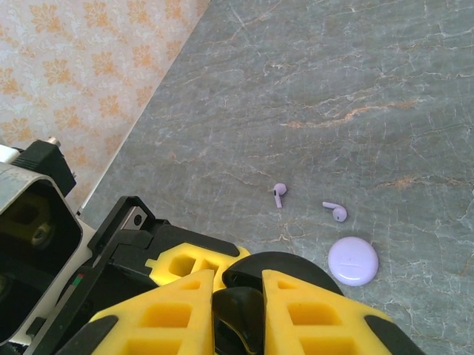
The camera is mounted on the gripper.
(1) In the real world, how wide is the shut lilac case (cm)?
Solution: Roughly 4.9 centimetres
(2) Checking: how far is the black earbud from my camera right now (cm)?
Solution: Roughly 8.6 centimetres
(3) depth from camera for the shut lilac case
Report lengths in cm.
Solution: Roughly 29.1 centimetres
